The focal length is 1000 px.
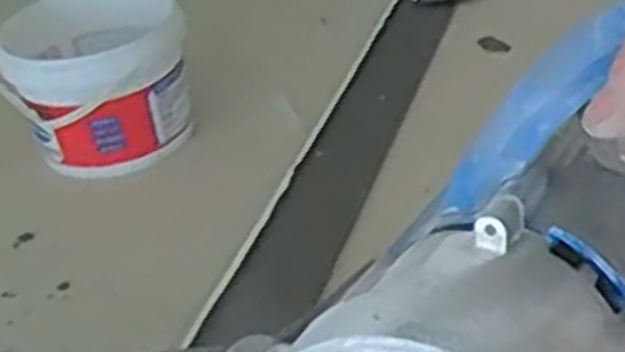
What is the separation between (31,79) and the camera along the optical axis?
1167 mm

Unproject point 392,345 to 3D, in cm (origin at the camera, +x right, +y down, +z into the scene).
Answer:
(2.4, 5.0, 29.8)

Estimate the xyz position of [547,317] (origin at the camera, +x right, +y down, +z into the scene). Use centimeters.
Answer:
(7.3, 4.4, 30.6)

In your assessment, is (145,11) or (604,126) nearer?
(604,126)

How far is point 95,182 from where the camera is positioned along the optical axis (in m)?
1.278

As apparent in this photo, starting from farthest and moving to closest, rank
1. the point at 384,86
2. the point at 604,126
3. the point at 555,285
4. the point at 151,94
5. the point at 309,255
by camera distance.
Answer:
the point at 384,86 → the point at 151,94 → the point at 309,255 → the point at 555,285 → the point at 604,126

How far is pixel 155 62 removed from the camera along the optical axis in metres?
1.211

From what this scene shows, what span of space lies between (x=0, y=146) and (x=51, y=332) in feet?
1.236

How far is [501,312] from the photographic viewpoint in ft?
0.989

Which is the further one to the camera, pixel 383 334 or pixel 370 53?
pixel 370 53

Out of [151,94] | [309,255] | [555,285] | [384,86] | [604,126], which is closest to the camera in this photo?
[604,126]

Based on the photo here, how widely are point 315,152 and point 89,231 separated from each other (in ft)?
0.938

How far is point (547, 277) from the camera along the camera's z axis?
0.320 metres

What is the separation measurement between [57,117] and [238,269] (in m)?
0.302

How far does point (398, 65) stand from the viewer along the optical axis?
4.621ft

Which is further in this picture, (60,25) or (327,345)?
(60,25)

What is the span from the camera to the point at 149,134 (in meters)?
1.247

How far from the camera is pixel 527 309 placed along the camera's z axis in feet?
1.001

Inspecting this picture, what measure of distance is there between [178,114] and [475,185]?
3.121 feet

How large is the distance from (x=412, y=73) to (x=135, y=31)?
1.287ft

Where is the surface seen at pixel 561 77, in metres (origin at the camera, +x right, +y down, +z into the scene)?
(0.079, -0.031, 0.313)

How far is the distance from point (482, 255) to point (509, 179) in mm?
32

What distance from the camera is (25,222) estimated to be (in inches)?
47.82
